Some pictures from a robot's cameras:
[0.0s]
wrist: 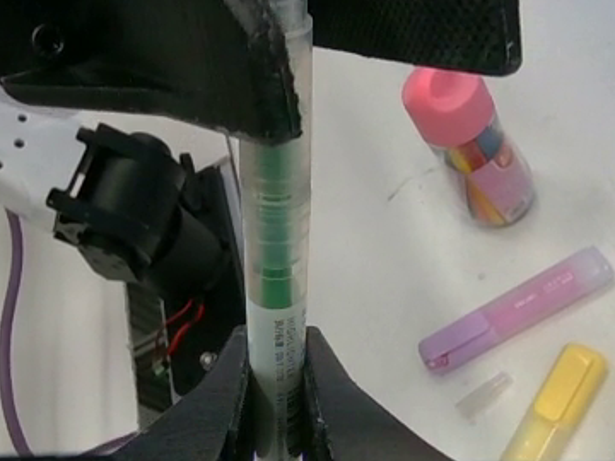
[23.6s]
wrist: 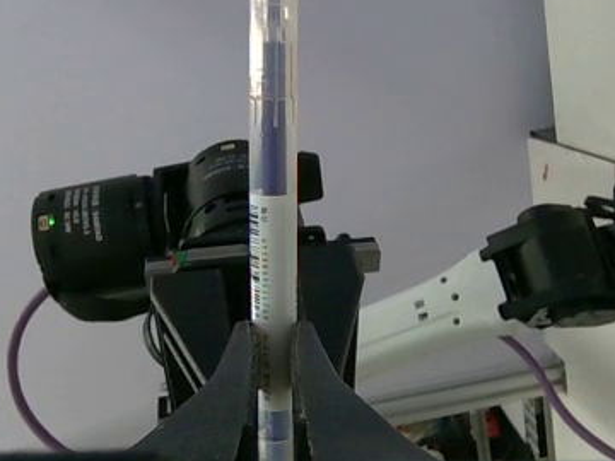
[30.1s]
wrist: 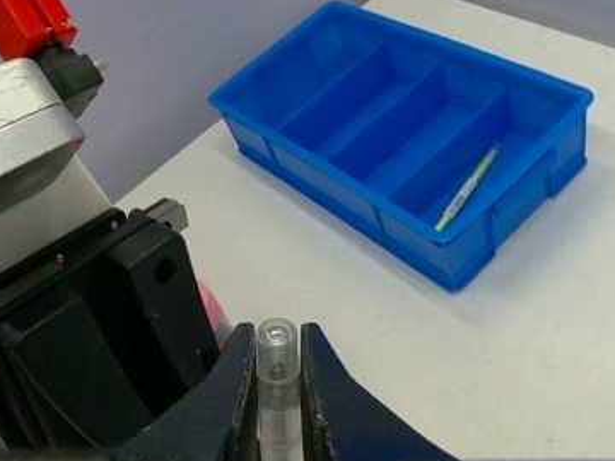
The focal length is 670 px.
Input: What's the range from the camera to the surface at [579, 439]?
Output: It's 18.8 inches away.
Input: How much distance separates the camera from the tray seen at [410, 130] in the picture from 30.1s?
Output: Roughly 27.8 inches.
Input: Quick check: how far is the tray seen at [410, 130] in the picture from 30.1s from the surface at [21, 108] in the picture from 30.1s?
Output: ~23.2 inches
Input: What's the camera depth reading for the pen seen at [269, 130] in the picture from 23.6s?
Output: About 5.1 inches from the camera.
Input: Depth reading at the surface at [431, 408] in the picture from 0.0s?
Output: Approximately 15.5 inches.
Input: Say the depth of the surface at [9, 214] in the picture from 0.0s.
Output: It's 27.9 inches away.
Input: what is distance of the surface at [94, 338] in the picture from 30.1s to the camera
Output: I'd say 6.9 inches.
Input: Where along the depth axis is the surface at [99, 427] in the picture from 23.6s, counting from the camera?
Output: The depth is 32.5 inches.
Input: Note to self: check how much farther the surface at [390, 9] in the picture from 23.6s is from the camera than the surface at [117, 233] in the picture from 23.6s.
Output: by 16.8 inches
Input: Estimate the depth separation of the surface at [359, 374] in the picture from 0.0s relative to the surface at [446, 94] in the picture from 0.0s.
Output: The surface at [359, 374] in the picture from 0.0s sits 3.6 inches further back.
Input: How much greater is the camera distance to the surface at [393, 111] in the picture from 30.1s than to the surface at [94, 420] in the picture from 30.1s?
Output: Around 19.6 inches, I think.
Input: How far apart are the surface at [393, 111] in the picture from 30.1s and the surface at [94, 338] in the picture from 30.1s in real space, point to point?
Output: They're about 21.2 inches apart.
